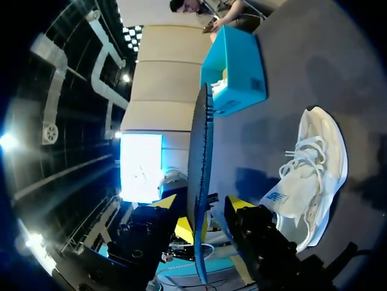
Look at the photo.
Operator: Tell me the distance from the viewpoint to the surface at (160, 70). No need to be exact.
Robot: Approx. 2.0 m
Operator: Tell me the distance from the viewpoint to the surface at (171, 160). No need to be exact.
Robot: Approx. 1.9 m
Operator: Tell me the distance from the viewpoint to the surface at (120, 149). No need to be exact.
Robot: Approx. 1.6 m
